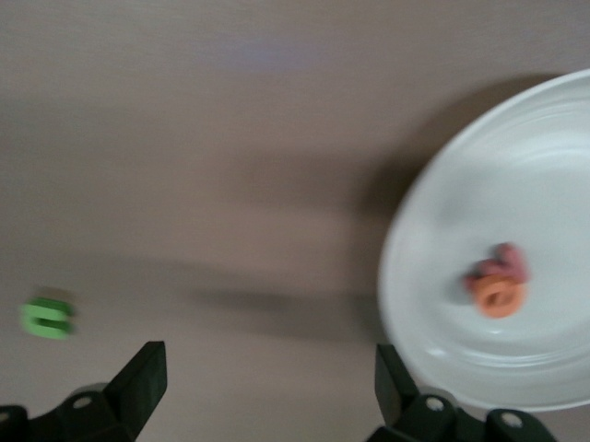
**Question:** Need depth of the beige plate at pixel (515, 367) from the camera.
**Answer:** Maybe 0.229 meters.

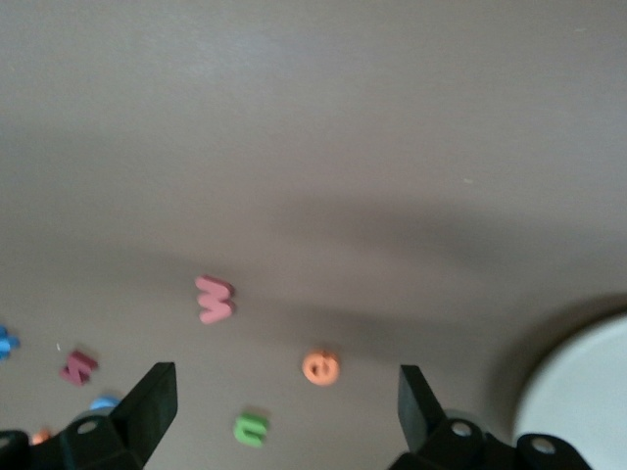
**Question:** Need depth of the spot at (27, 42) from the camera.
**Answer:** Maybe 0.250 meters.

